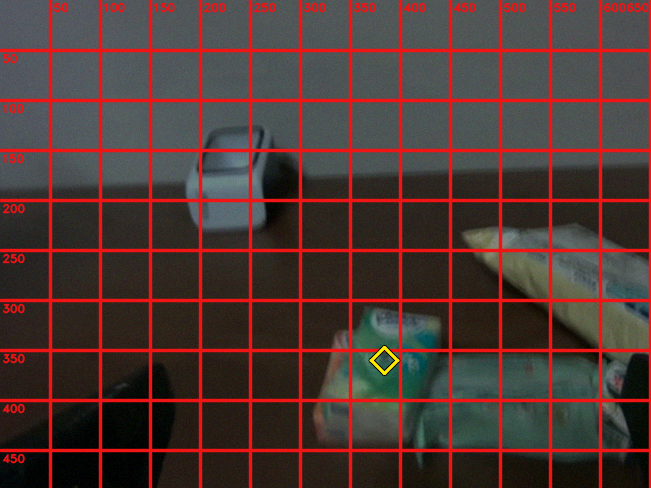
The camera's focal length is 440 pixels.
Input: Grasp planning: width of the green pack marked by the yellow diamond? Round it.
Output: roughly 5 cm
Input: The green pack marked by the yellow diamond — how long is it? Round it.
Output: roughly 7 cm
